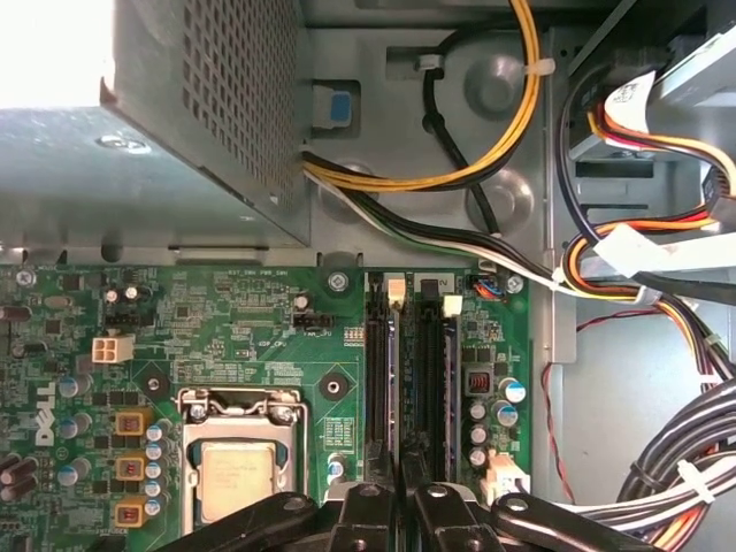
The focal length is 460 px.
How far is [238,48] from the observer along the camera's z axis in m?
0.10

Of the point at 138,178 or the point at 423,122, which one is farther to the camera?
the point at 423,122

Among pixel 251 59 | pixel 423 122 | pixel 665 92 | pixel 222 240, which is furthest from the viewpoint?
pixel 423 122

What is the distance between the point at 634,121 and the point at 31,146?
0.475 ft

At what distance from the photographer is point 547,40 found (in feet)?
0.64

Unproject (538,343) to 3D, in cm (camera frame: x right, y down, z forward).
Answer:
(7.4, 2.6, 19.5)

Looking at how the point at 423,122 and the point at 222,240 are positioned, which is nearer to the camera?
the point at 222,240

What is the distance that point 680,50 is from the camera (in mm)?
123

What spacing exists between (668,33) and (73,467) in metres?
0.26

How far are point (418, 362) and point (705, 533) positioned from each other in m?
0.16

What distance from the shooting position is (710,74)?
0.12 meters

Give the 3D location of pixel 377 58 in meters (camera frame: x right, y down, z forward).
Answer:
(0.005, -0.100, 0.202)

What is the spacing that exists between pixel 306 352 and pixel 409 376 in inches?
1.73

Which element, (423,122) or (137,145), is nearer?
(137,145)

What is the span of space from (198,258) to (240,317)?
32 millimetres

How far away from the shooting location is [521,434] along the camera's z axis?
0.18 metres

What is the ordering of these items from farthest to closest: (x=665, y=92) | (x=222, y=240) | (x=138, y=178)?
(x=222, y=240) > (x=665, y=92) > (x=138, y=178)

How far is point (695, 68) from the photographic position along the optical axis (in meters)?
0.12

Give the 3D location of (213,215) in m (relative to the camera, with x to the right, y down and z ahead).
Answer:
(-0.040, -0.017, 0.118)

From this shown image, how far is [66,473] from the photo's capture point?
0.590ft

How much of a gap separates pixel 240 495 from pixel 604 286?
16.2 cm

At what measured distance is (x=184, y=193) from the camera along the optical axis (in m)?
0.09

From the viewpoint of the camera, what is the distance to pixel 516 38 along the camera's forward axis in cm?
19.9
